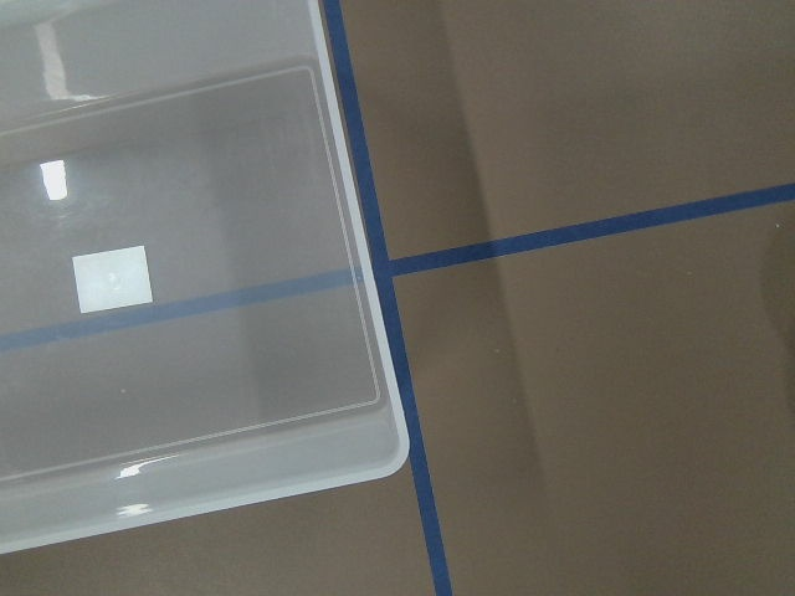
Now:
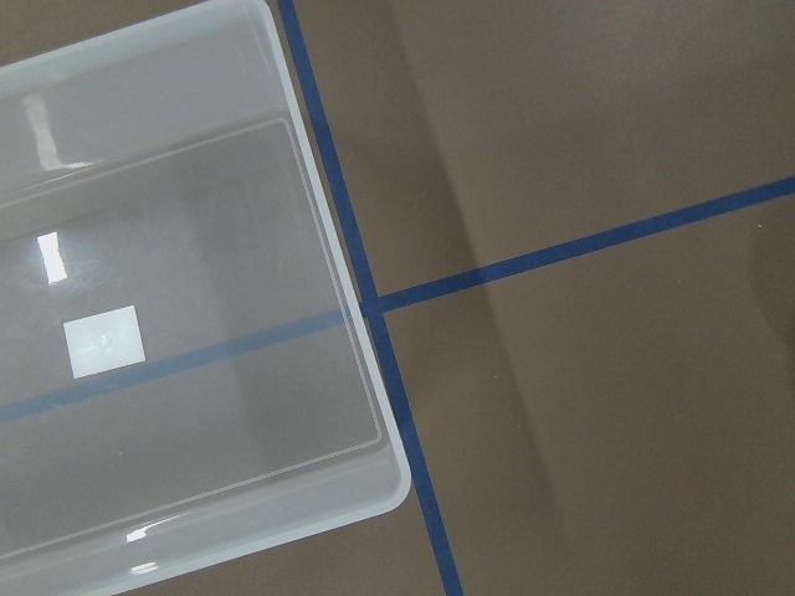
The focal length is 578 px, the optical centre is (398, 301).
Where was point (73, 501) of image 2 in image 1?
[75, 431]
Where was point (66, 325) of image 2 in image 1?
[75, 259]
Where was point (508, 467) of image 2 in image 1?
[500, 438]
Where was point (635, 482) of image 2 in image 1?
[620, 463]
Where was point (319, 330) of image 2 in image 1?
[328, 288]
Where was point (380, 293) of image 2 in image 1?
[391, 257]
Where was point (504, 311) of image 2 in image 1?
[513, 286]
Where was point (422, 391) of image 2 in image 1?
[424, 358]
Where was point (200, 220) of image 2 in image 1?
[216, 165]
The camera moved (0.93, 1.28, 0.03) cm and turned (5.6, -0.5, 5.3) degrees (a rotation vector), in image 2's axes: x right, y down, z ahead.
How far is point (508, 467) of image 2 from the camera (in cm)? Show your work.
In image 1: (500, 438)
Lens distortion: small
Corrected for the turn = (500, 438) rotated by (-5.6, 0.5, -5.3) degrees = (523, 489)
Shift in y = 489 − 467 = 22 px
Pixels from centre = 489 − 301 = 188 px
Depth = (focal length × move down − pixels from centre × move ahead) ÷ shift = (578 × 1.28 − 188 × 0.03) ÷ 22 = (739.84 − 5.64) ÷ 22 = 734.2 ÷ 22 = 33.4 cm
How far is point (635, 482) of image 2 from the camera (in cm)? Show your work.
In image 1: (620, 463)
Lens distortion: small
Corrected for the turn = (620, 463) rotated by (-5.6, 0.5, -5.3) degrees = (650, 504)
Shift in y = 504 − 482 = 22 px
Pixels from centre = 504 − 301 = 203 px
Depth = (focal length × move down − pixels from centre × move ahead) ÷ shift = (578 × 1.28 − 203 × 0.03) ÷ 22 = (739.84 − 6.09) ÷ 22 = 733.75 ÷ 22 = 33.4 cm
